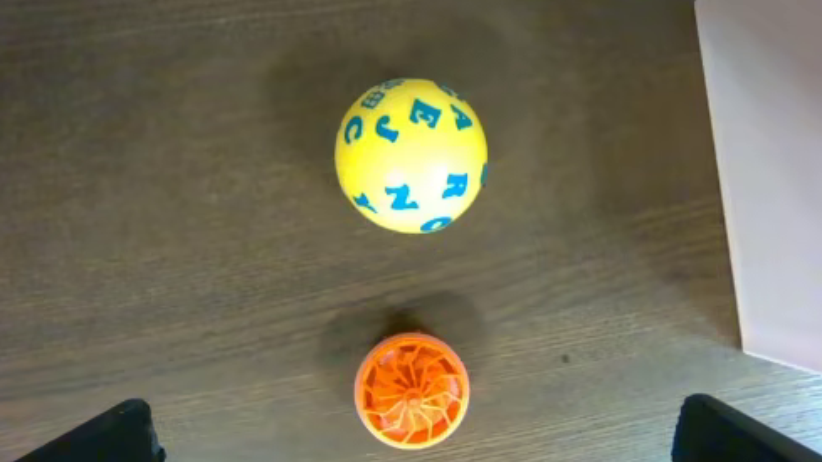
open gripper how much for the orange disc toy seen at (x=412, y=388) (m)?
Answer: A gripper closing on the orange disc toy seen at (x=412, y=388) needs an opening of about 0.051 m.
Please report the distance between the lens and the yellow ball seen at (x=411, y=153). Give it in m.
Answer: The distance between the camera and the yellow ball seen at (x=411, y=153) comes out to 0.211 m.
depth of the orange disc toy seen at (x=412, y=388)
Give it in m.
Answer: In this image, the depth of the orange disc toy seen at (x=412, y=388) is roughly 0.241 m.
